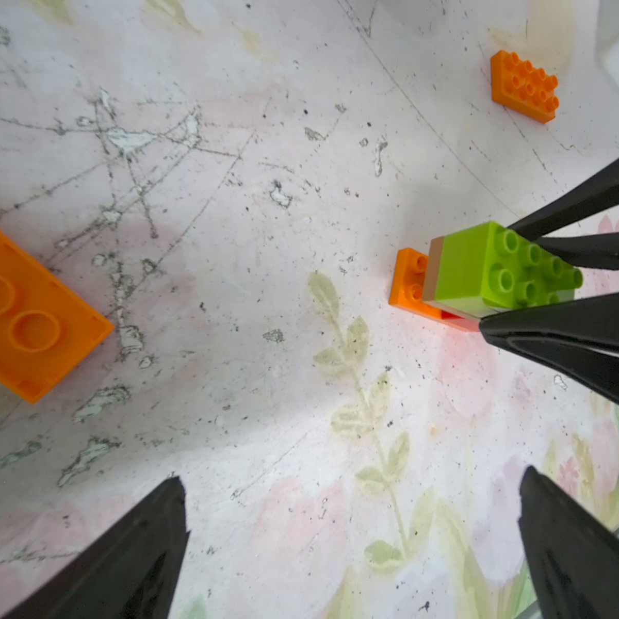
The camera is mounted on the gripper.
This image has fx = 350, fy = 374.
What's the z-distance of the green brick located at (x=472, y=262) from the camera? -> 15.0 centimeters
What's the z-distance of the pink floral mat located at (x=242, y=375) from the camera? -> 15.7 centimeters
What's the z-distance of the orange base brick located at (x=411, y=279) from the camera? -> 19.7 centimeters
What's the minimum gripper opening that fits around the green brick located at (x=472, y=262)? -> 3.6 centimeters
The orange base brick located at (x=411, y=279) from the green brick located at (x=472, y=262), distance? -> 5.0 centimeters
